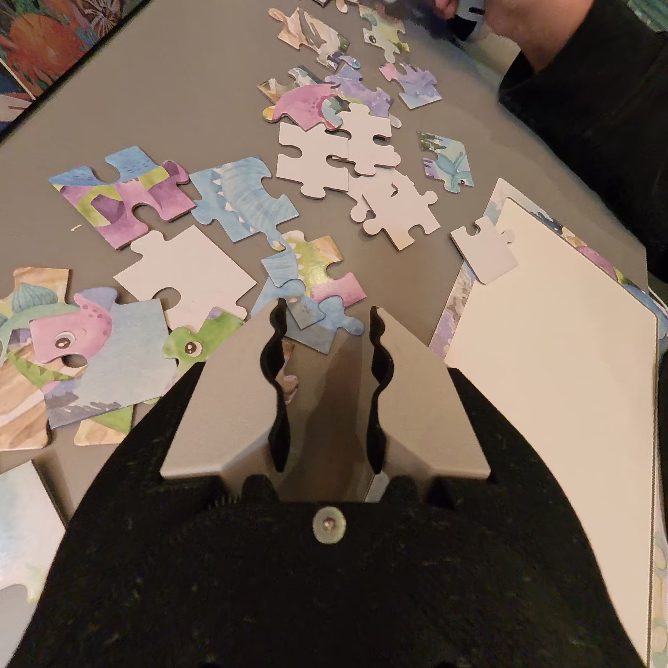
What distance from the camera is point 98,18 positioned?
156mm

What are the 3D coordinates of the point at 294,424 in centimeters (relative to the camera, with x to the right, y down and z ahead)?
(-2.0, 4.5, 13.9)

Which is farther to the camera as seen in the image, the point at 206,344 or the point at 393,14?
the point at 393,14

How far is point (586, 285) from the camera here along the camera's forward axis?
0.794 ft

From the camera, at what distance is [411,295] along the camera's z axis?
0.183m

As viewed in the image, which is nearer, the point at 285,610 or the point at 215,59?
the point at 285,610

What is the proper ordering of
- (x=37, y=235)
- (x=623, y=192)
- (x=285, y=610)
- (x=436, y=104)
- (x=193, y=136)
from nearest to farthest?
(x=285, y=610)
(x=37, y=235)
(x=193, y=136)
(x=436, y=104)
(x=623, y=192)

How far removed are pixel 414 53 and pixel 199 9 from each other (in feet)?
0.595

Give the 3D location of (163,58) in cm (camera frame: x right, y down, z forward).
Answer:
(-10.5, -16.9, 17.2)

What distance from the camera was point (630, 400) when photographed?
0.219 meters

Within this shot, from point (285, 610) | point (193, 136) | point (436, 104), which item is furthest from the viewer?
point (436, 104)

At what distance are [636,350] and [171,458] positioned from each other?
0.341 meters

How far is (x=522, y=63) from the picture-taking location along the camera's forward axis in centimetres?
27.1

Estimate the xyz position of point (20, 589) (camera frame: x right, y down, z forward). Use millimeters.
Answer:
(-108, 88, 96)

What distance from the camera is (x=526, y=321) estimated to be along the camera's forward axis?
0.208m

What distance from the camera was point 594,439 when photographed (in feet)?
0.646

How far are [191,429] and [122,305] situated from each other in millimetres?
90

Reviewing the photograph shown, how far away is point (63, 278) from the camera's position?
4.93 inches

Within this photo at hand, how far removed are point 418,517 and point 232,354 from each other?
0.073 meters

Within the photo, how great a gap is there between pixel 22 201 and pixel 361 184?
7.07 inches

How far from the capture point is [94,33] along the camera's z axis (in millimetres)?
156

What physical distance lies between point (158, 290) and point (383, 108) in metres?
0.218

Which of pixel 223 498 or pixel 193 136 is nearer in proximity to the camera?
pixel 223 498
